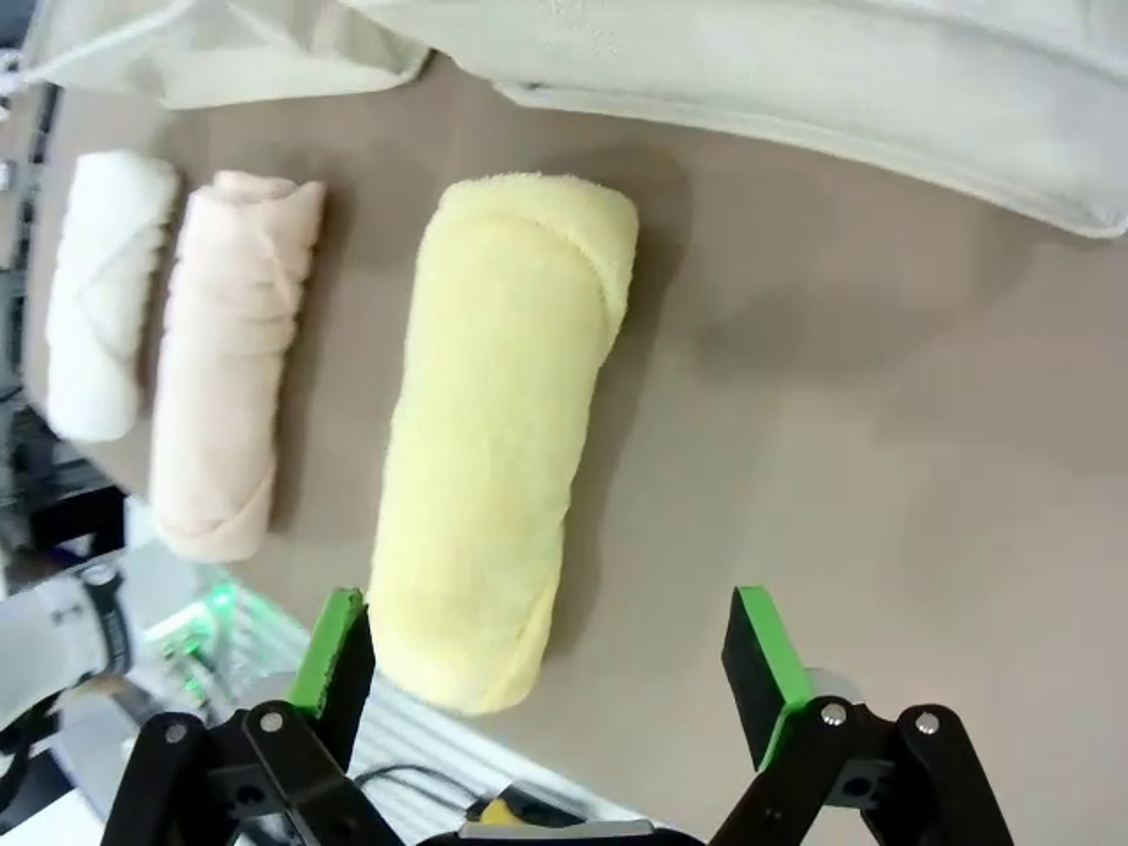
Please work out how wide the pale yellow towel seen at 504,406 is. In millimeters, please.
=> The estimated width of the pale yellow towel seen at 504,406 is 70 millimeters.
